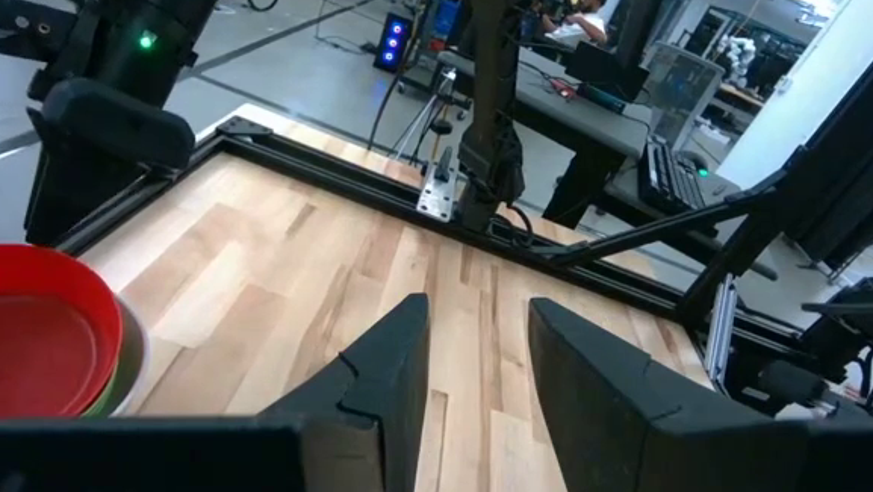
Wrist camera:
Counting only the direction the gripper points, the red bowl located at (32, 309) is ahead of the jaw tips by 17.9 cm.
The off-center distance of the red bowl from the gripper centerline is 27.1 cm to the left.
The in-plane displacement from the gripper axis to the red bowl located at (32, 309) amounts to 27.1 cm to the left and 9.9 cm down.
